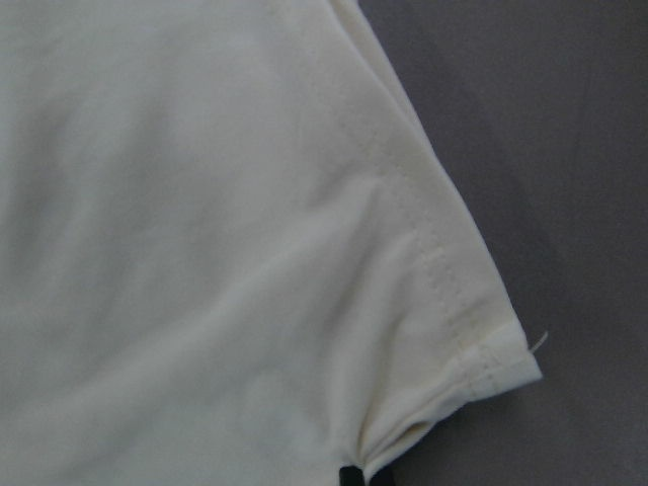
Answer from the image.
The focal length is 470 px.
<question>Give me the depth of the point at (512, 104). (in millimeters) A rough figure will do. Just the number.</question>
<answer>155</answer>
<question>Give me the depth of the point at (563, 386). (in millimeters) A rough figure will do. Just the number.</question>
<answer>155</answer>
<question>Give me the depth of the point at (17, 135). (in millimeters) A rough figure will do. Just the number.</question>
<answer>153</answer>
